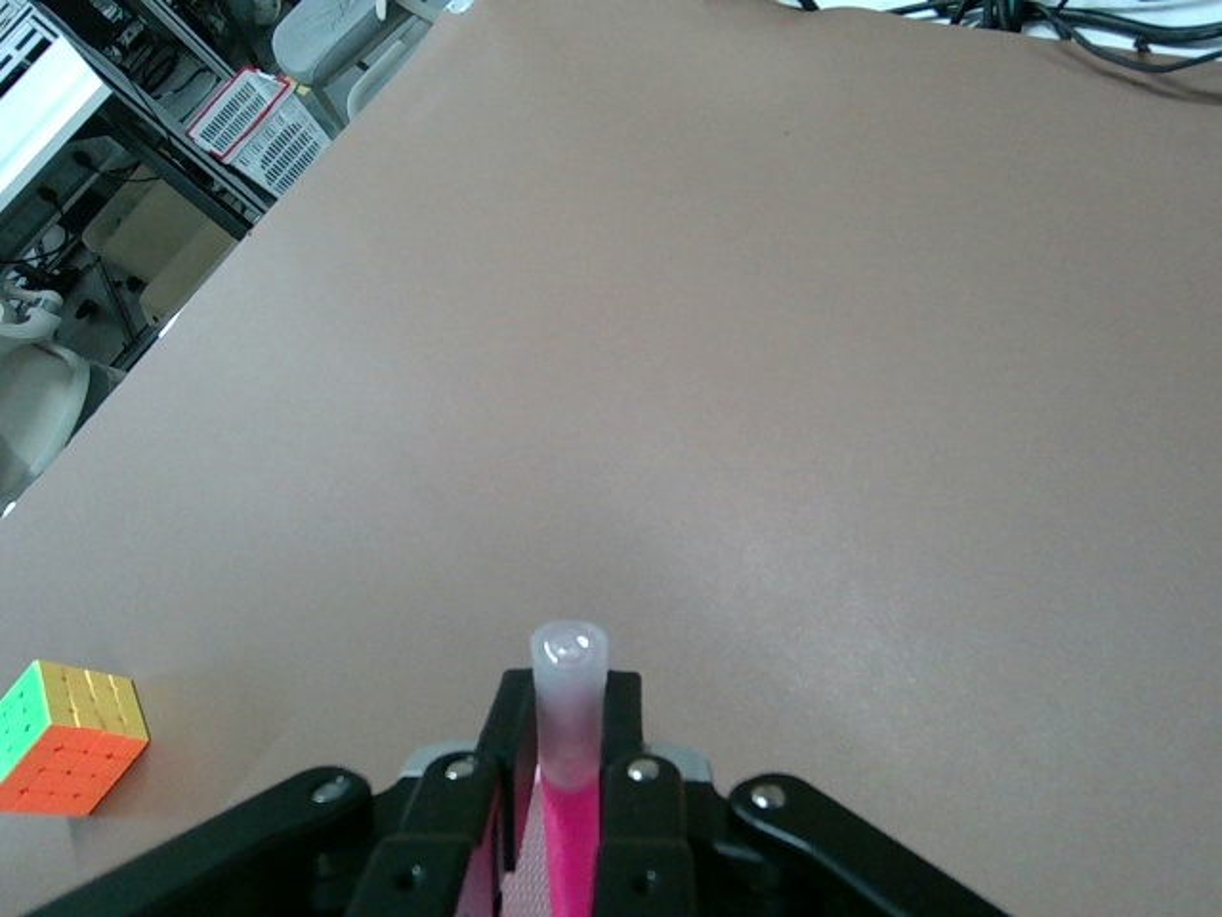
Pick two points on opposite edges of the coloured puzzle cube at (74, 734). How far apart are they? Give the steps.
Actual span ≈ 8.6 cm
Opposite edges: (74, 667), (74, 814)
Span in pixels = 814 − 667 = 147 px
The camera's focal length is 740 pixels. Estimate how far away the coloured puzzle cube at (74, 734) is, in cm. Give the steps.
Depth = focal length × actual span / span in pixels = 740 × 8.6 / 147 = 43.3 cm
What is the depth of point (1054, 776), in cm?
23.6
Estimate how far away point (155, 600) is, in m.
0.514
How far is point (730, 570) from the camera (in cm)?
32.0
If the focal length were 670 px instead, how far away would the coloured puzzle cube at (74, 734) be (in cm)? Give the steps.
Depth = focal length × actual span / span in pixels = 670 × 8.6 / 147 = 39.2 cm
